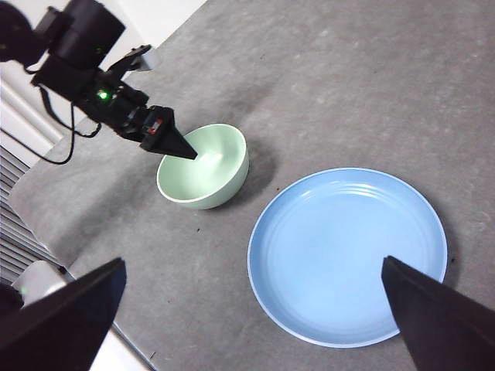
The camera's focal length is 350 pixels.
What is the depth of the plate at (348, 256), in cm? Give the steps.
True size ≈ 19.5 cm
Edge pixels: (282, 328), (406, 183)
Size in the image = √((406 − 282)² + (328 − 183)²) = 191 px
Distance from the camera = focal length × true size ÷ size in the image = 350 × 19.5 ÷ 191 = 35.7 cm
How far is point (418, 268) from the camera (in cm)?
33.9
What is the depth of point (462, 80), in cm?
45.5
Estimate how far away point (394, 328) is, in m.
0.305
